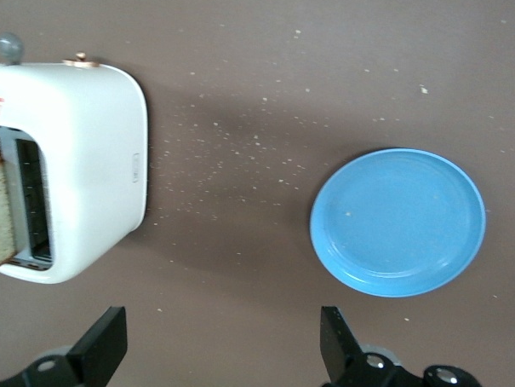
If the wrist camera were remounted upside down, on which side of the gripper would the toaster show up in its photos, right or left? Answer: Right.
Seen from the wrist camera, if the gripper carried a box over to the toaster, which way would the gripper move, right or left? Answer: Left.
